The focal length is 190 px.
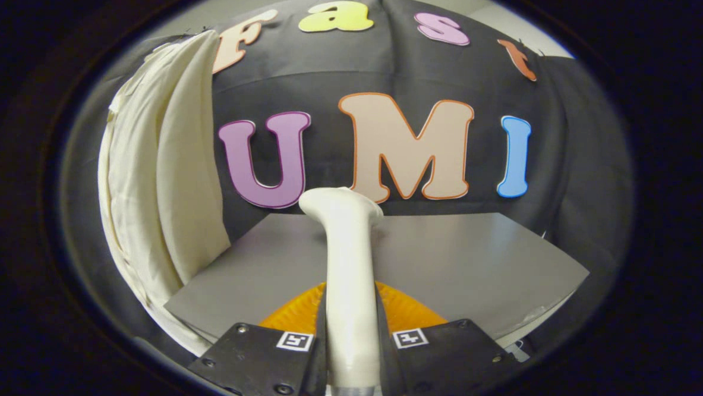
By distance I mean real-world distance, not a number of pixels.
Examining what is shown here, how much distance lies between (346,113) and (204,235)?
15.96 inches

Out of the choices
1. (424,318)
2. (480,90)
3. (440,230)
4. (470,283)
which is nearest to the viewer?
(424,318)

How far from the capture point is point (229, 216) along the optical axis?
52.6cm

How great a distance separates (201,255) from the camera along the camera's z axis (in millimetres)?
182

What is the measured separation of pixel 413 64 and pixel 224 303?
64.4cm

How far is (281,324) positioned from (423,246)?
23.0 centimetres

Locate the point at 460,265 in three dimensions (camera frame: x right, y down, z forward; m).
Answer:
(0.136, 0.096, 0.201)

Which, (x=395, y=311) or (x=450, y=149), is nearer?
(x=395, y=311)

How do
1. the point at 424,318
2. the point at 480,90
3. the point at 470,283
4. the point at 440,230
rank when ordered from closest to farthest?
the point at 424,318
the point at 470,283
the point at 440,230
the point at 480,90

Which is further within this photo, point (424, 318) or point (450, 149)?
point (450, 149)

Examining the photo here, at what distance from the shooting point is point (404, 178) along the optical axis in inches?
18.73

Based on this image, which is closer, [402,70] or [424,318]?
[424,318]

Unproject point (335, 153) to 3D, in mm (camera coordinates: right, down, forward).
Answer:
(-39, -124, 457)

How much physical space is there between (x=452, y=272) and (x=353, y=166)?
354 mm

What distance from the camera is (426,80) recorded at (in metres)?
0.386

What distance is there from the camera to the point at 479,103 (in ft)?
1.288

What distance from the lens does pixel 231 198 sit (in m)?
0.505

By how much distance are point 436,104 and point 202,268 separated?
59.9 cm

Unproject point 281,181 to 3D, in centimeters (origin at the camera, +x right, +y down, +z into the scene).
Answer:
(-18.3, -5.0, 48.6)

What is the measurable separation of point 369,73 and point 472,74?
310mm

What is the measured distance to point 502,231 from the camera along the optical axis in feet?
0.936

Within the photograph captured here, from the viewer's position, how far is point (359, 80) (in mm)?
395

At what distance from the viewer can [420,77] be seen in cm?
38.5
